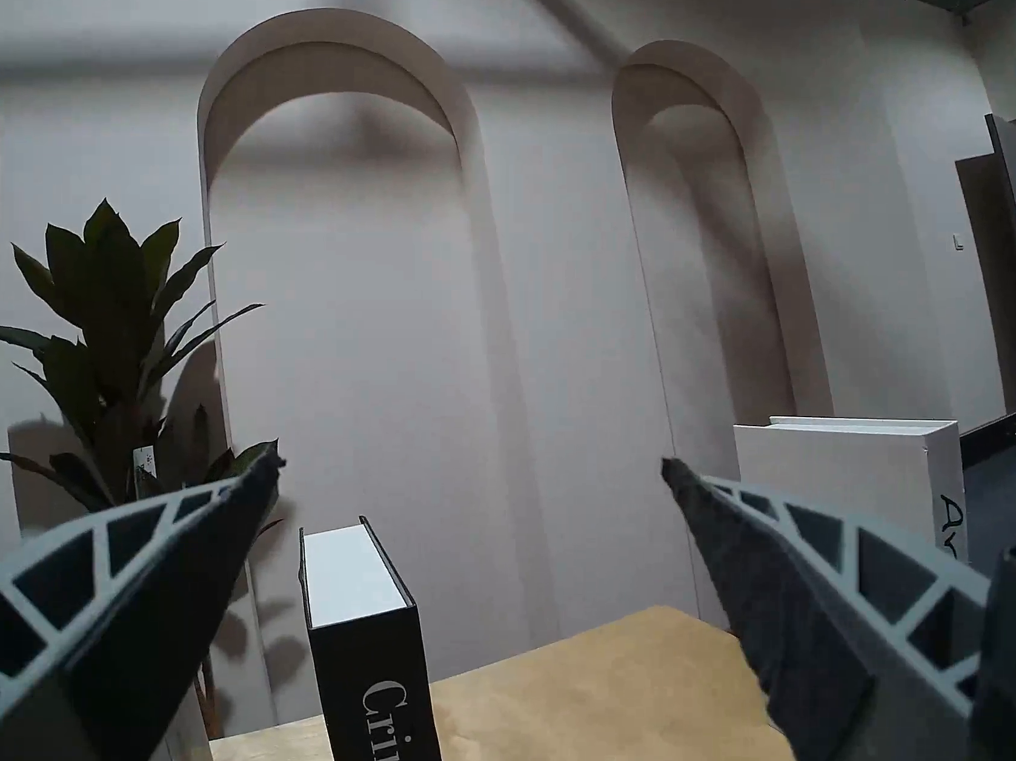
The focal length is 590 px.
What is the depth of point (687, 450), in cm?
209.6
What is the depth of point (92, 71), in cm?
137.8
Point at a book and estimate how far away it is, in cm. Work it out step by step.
Location: (361, 609)
Opposite edges: (328, 735), (433, 715)
Span in pixels = sqrt((433 - 328)^2 + (735 - 715)^2) = 107 px
True span: about 3.9 cm
Distance = focal length * true span / span in pixels = 590 * 3.9 / 107 = 21.5 cm
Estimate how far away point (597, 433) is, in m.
1.760
